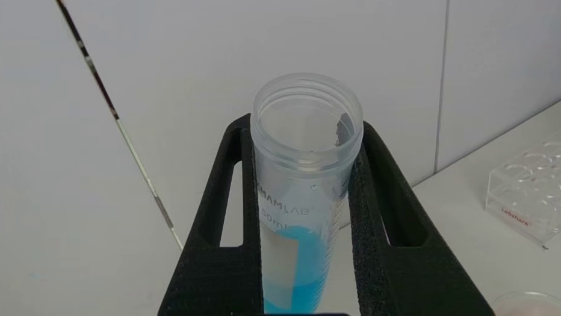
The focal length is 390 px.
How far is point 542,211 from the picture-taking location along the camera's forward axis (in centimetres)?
51.4

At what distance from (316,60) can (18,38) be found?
27.5cm

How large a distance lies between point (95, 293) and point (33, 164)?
0.172 metres

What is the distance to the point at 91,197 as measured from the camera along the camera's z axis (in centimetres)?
36.5

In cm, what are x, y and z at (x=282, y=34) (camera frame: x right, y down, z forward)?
(0.2, -12.4, 38.4)

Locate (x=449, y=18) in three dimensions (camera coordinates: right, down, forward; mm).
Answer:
(215, -178, 491)

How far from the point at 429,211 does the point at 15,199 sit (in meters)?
0.521

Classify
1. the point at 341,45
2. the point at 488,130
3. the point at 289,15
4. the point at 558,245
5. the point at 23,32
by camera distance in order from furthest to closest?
the point at 488,130
the point at 558,245
the point at 341,45
the point at 289,15
the point at 23,32

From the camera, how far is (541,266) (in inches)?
19.39

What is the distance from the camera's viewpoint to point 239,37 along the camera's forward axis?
364 millimetres

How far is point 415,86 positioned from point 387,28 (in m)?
0.104

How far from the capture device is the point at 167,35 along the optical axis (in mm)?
328

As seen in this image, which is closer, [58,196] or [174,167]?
[58,196]

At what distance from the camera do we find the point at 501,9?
20.81 inches

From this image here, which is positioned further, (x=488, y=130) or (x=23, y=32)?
(x=488, y=130)

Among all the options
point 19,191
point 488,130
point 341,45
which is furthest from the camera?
point 488,130

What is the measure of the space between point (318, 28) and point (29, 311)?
0.415 meters

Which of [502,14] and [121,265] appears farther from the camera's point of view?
[502,14]

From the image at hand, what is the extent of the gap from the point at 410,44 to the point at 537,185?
0.845 feet

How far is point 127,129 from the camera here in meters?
0.351

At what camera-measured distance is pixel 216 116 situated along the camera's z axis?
0.392 m

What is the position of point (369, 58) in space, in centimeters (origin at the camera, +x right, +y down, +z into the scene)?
(10.5, -11.8, 45.7)

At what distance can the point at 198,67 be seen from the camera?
0.357 metres
